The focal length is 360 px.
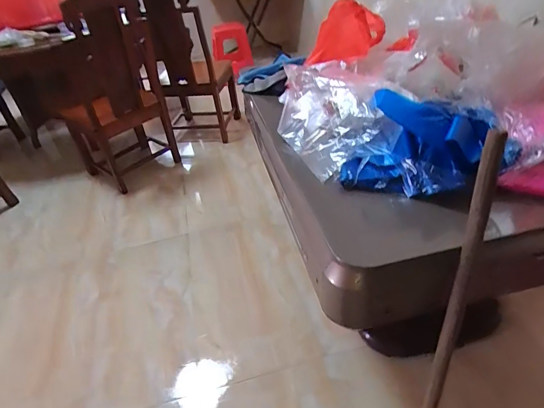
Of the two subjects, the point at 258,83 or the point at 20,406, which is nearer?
the point at 258,83

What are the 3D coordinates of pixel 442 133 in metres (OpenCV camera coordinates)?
(0.279, -0.115, 0.595)

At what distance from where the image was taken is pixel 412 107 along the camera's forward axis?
63.3 cm

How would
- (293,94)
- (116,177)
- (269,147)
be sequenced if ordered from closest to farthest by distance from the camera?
(293,94), (269,147), (116,177)

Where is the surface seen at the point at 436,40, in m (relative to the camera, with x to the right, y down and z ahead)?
(0.367, -0.364, 0.812)

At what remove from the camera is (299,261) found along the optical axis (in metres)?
1.548

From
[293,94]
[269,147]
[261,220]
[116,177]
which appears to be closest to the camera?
[293,94]

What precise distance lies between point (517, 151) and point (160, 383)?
1232mm

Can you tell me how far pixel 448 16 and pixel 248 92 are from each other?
0.566m

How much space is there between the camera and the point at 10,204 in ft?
7.001

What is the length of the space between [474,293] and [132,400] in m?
1.110

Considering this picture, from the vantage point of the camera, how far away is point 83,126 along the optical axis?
2.085m

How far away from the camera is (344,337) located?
4.180 feet

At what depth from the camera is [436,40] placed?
81.2cm

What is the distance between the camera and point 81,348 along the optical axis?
135.4 centimetres

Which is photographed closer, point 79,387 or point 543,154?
point 543,154

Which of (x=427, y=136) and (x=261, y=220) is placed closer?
(x=427, y=136)

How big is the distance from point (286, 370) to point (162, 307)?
54.8cm

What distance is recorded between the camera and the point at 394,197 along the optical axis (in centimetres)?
66.5

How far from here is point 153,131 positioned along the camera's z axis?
2.531 meters

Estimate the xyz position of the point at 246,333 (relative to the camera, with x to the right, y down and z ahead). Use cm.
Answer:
(-9.4, 47.6, 133.6)

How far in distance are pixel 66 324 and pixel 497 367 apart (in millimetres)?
1625

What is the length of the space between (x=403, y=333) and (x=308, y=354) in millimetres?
327
